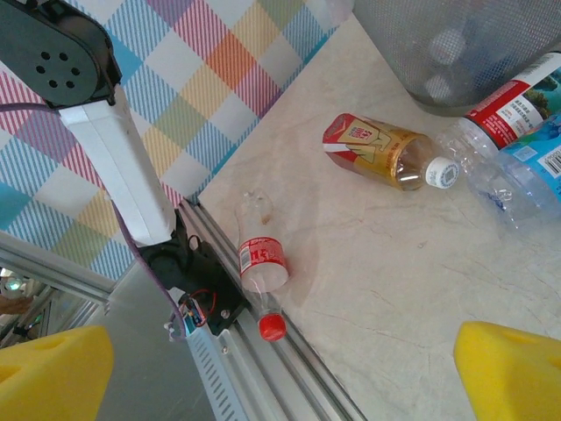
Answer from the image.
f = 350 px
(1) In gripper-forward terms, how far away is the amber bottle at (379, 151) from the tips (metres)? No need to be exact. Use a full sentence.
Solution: The approach-axis offset between the TCP and the amber bottle at (379, 151) is 0.31 m.
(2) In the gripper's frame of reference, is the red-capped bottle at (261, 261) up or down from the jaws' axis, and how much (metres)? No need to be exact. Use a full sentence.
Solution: The gripper's vertical error to the red-capped bottle at (261, 261), expressed in its own frame, is 0.17 m down.
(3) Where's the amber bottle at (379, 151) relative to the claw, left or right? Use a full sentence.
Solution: To center on the amber bottle at (379, 151), the arm must translate right.
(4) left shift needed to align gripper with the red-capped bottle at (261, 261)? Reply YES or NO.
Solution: YES
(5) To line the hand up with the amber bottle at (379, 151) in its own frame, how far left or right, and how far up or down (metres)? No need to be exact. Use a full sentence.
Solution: To line the gripper up with the amber bottle at (379, 151) in its own frame, it should move 0.11 m right and 0.04 m down.
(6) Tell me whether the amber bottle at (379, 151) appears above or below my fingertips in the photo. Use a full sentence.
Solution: In the photo, the amber bottle at (379, 151) is above the fingertips.
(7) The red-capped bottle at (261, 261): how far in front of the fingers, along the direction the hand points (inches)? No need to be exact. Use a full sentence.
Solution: Measured along the approach axis, the fingertips are short of the red-capped bottle at (261, 261) by 11 in.
